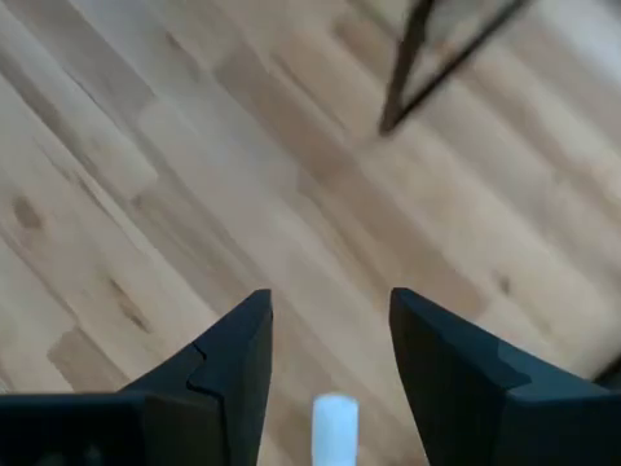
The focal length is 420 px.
Ignoring sideways offset, the white cap is ahead of the fingertips along the approach axis by 6.3 inches.
In the camera picture, the vertical way to aim at the white cap is down.
